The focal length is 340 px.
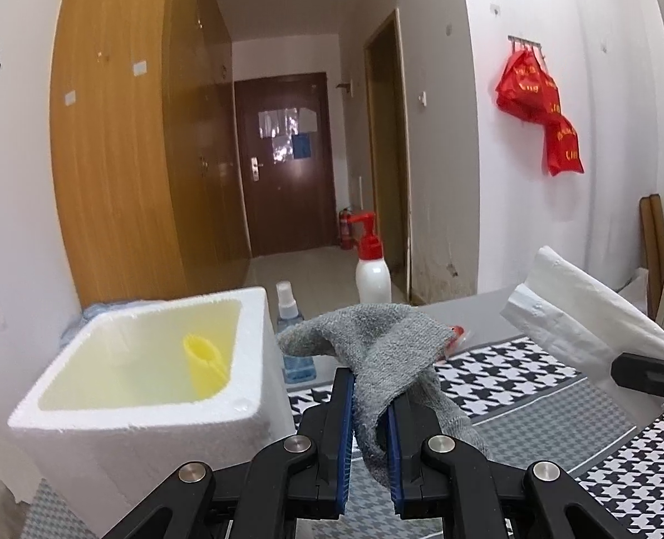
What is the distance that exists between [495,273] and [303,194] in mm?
2723

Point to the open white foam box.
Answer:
[142,402]

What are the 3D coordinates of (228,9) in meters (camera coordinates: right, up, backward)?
(-0.998, 2.338, -2.333)

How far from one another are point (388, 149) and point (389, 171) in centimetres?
19.0

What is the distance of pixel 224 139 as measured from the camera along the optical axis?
2735mm

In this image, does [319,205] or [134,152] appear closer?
[134,152]

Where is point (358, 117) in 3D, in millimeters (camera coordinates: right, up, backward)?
(221, 1443, -3023)

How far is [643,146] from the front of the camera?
138.2 cm

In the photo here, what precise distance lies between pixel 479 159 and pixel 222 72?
250.1cm

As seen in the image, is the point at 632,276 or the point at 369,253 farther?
the point at 632,276

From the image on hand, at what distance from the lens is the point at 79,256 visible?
4.065 feet

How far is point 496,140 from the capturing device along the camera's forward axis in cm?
127.4

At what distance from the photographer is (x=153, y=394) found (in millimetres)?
294

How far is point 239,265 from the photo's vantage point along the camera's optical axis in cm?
290.1

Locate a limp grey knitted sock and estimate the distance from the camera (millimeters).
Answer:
[387,347], 111 millimeters

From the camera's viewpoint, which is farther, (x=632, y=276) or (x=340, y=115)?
(x=340, y=115)

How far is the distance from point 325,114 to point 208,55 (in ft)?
5.850

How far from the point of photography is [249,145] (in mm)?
3549

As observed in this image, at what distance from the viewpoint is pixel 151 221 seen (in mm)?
1264
